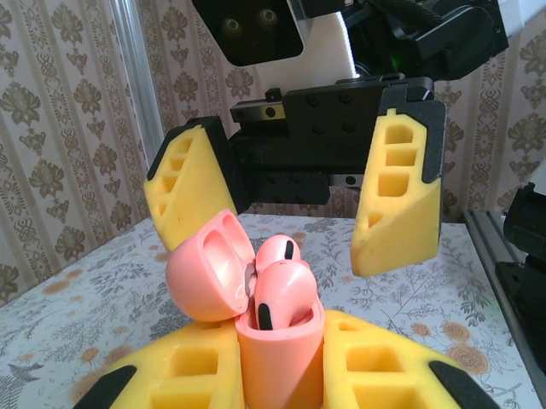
> Which is closest to the camera between pixel (322, 100) and pixel (96, 81)?
Of pixel (322, 100) and pixel (96, 81), the lower depth value goes to pixel (322, 100).
> Which is the more faraway one, pixel (329, 115) or pixel (107, 139)?
Between pixel (329, 115) and pixel (107, 139), the greater distance from the camera belongs to pixel (107, 139).
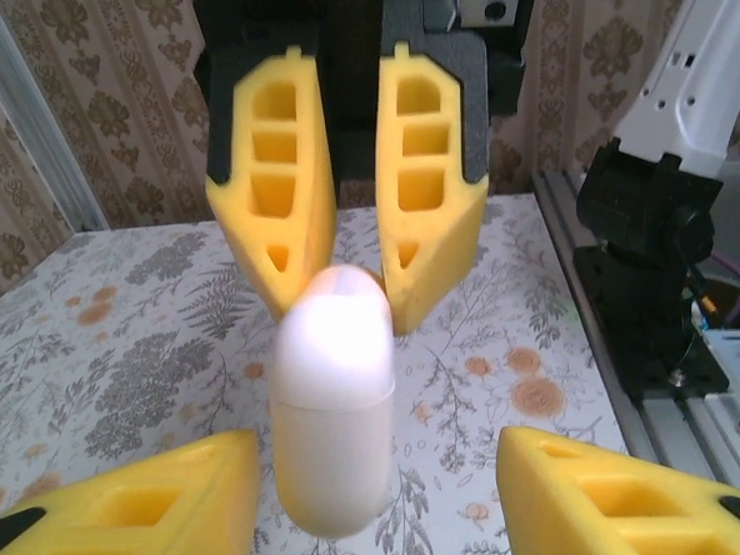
> Which is closest to the camera between pixel (688, 219) and pixel (478, 344)?
Of pixel (688, 219) and pixel (478, 344), the lower depth value goes to pixel (688, 219).
> Which is the more faraway one, pixel (165, 5) or pixel (308, 43)?
Between pixel (165, 5) and pixel (308, 43), the greater distance from the camera belongs to pixel (165, 5).
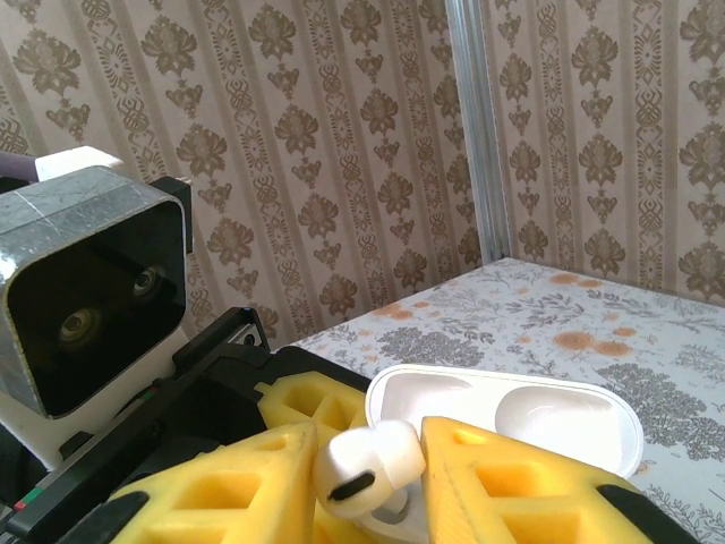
> Which is closest to the camera between pixel (112, 307) and pixel (457, 213)?
Of pixel (112, 307) and pixel (457, 213), the lower depth value goes to pixel (112, 307).
> Which is the more faraway one, pixel (666, 336) or pixel (163, 325)?
Between pixel (666, 336) and pixel (163, 325), the greater distance from the camera belongs to pixel (666, 336).
